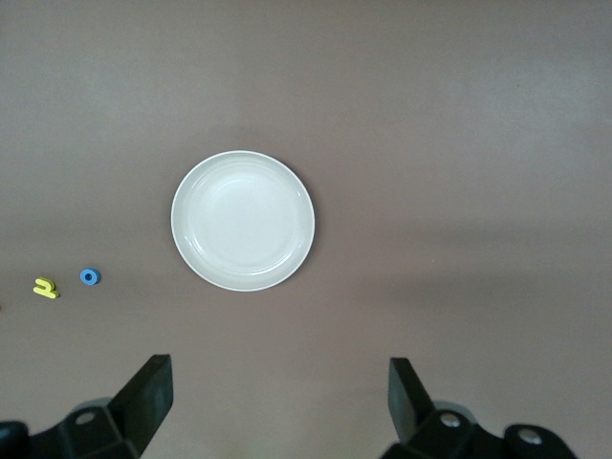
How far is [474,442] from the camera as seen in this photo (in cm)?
9.9

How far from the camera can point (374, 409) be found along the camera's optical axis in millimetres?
605

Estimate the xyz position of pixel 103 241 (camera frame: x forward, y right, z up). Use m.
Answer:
(0.547, -0.304, -0.016)

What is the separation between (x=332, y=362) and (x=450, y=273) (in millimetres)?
231

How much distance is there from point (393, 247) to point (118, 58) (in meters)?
0.462

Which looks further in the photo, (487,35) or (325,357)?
(325,357)

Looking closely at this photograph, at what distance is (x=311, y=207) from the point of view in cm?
50.8

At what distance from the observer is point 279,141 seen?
1.689ft

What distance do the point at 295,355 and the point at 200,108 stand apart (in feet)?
1.296

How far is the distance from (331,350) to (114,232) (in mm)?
375

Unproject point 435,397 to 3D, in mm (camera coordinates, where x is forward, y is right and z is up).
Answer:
(599, 207, -271)

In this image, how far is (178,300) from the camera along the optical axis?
0.566 meters

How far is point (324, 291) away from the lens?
56.2 centimetres

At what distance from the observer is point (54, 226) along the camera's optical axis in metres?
0.542

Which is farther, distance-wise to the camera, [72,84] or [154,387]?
[72,84]

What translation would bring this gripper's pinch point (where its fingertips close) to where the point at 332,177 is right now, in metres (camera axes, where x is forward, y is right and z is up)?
(0.361, 0.044, 0.136)

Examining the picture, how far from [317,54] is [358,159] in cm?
14.8

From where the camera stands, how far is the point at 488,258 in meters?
0.549

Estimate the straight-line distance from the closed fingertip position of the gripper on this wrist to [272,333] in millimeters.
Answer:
428

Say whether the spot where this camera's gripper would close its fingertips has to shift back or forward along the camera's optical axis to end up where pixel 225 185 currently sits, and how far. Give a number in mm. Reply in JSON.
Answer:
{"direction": "forward", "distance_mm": 358}

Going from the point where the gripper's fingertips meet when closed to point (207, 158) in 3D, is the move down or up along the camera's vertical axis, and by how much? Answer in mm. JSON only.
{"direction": "up", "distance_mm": 157}

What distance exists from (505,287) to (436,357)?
0.152 m

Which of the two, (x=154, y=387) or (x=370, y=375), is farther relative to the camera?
(x=370, y=375)

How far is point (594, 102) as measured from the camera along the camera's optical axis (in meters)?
0.501

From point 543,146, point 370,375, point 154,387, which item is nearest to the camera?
point 154,387

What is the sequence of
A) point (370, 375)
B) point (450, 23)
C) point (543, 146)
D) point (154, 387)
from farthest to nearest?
point (370, 375), point (543, 146), point (450, 23), point (154, 387)

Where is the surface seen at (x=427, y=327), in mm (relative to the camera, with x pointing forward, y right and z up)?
(574, 186, -150)
